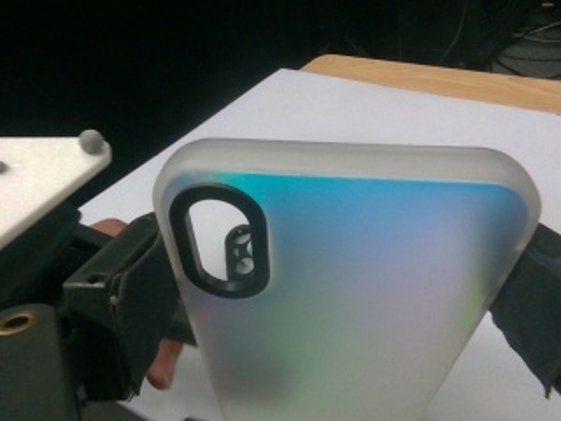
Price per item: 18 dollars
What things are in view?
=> phone case, gripper jaws, white sheet, wooden edge, cables, part of a hand
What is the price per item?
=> The price per item is 18 dollars.
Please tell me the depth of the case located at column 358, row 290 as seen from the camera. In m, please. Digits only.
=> 0.078
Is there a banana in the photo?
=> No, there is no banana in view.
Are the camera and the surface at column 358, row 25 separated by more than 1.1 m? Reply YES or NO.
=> YES
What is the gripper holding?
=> a phone case
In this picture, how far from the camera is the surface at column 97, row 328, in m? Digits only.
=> 0.068
